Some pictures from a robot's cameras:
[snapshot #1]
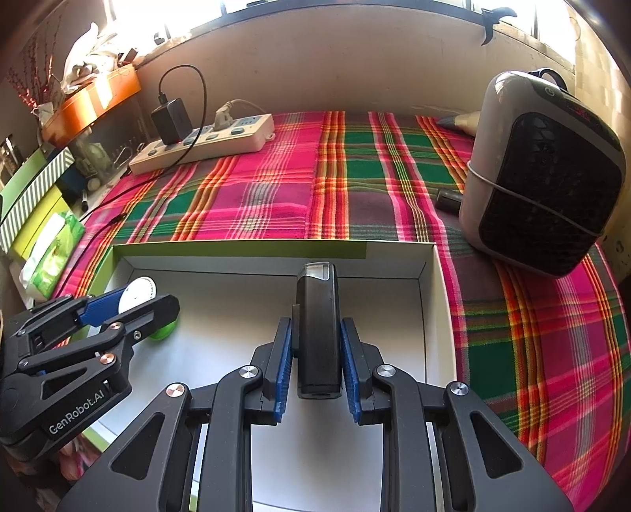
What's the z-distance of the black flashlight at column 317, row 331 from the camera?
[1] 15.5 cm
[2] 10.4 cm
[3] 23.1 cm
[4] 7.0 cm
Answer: [2]
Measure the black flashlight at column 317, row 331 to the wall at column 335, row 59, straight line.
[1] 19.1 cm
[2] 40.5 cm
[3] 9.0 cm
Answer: [2]
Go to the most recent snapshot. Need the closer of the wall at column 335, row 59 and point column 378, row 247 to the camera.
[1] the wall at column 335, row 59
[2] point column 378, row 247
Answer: [2]
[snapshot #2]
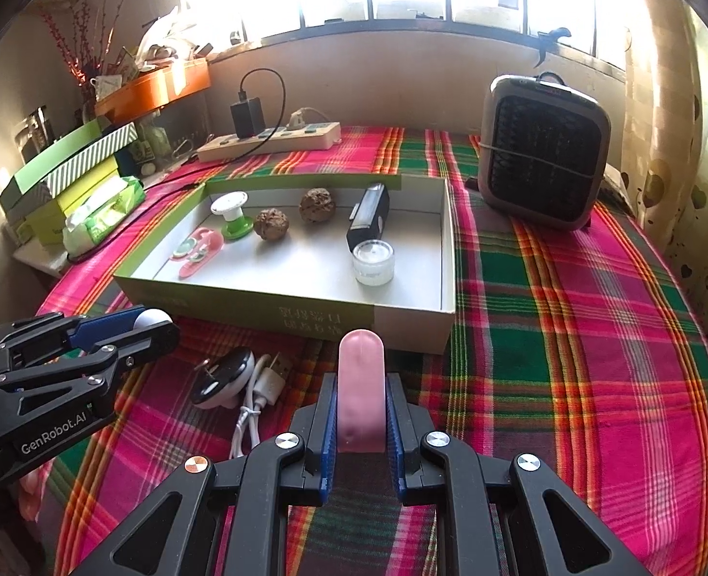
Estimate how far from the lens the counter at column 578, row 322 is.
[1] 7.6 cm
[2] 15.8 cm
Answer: [2]
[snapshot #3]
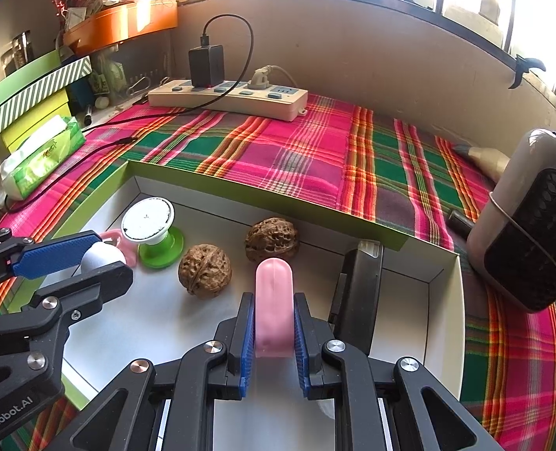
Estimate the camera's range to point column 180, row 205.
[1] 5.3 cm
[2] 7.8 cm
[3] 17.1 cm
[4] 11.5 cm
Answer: [3]
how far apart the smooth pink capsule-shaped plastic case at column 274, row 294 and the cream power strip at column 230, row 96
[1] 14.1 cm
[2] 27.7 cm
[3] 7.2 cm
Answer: [2]
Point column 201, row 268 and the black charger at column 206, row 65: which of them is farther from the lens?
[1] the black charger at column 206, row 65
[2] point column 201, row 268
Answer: [1]
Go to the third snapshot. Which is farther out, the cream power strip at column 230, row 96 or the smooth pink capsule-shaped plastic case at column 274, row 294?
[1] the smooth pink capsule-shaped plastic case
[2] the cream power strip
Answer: [2]
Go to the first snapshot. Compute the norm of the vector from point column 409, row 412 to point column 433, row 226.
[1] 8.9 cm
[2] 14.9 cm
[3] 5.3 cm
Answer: [2]
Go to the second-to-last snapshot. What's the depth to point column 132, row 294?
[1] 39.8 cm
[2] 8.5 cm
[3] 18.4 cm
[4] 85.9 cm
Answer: [3]
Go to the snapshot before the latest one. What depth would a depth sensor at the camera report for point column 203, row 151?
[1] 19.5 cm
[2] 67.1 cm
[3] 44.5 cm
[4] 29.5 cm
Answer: [3]
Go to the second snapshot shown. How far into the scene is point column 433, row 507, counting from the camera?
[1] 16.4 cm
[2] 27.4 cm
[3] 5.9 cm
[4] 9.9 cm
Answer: [4]
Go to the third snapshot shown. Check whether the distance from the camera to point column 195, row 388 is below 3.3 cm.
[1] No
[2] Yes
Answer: [1]
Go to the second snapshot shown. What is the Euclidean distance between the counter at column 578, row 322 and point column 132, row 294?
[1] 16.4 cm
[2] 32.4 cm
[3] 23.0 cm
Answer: [2]
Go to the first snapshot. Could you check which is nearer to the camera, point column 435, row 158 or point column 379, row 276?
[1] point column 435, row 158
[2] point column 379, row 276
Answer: [2]
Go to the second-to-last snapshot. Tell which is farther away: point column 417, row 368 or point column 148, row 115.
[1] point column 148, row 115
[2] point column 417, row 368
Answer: [1]
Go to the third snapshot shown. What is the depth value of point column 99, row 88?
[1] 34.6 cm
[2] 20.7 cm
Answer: [1]
